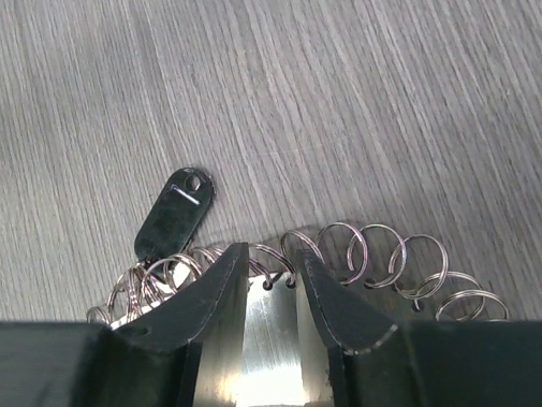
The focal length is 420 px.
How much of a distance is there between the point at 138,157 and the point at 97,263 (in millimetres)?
53

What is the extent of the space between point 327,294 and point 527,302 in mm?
84

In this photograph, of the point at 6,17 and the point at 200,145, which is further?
the point at 6,17

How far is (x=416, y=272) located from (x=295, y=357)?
2.23 inches

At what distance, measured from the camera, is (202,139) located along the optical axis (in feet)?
0.590

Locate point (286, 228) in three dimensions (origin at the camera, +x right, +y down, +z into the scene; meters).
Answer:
(0.006, 0.010, 0.166)

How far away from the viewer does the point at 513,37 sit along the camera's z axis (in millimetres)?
143

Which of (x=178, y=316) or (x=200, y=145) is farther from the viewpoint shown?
(x=200, y=145)

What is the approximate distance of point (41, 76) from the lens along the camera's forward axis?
21.1 centimetres

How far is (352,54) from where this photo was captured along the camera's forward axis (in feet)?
0.527

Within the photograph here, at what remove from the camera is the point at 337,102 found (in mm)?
161

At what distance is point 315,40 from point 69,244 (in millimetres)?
145

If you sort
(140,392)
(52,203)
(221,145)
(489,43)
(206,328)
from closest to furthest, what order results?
(140,392), (206,328), (489,43), (221,145), (52,203)

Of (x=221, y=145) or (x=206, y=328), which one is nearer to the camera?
(x=206, y=328)

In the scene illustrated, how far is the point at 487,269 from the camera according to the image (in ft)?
0.466

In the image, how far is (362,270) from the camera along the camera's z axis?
155 mm

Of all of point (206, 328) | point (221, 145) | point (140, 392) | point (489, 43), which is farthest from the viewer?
point (221, 145)

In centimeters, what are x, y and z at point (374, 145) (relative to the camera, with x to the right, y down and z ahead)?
(3.8, -2.2, 15.6)

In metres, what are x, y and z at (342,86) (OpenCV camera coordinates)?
(0.028, -0.045, 0.161)

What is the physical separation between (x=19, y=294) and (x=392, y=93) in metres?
0.198

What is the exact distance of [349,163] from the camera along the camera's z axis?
15.9 cm

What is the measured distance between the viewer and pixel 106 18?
0.199m

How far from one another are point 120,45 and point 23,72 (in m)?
0.060
